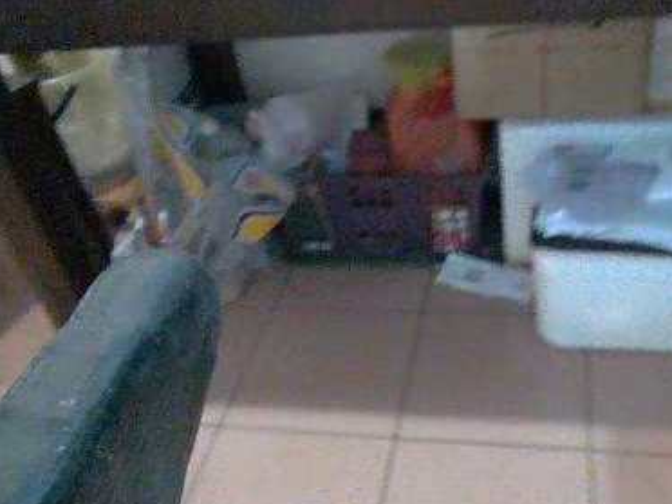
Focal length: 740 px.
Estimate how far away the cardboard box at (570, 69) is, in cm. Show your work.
True size ≈ 28.1 cm
Edges: (454, 69), (647, 69)
Size in the image = 647 − 454 = 193 px
Depth = focal length × true size ÷ size in the image = 740 × 28.1 ÷ 193 = 107.7 cm
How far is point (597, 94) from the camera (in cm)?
109.4
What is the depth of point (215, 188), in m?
1.138
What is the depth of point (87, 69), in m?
1.258
